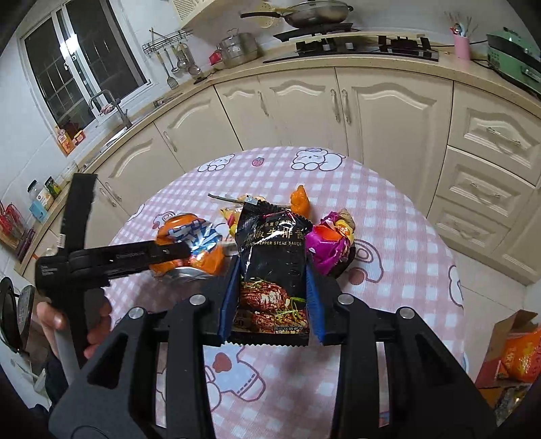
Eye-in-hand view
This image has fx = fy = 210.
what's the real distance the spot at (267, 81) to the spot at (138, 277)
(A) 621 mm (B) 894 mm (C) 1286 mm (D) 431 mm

B

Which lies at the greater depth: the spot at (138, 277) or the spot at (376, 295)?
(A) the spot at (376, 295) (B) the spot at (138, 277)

B

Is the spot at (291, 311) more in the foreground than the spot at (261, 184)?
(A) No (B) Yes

B

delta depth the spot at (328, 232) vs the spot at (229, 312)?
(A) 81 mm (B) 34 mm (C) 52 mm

A

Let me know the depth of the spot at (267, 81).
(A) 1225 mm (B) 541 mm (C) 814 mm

C

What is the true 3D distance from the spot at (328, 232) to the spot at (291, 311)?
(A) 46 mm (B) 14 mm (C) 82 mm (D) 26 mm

C

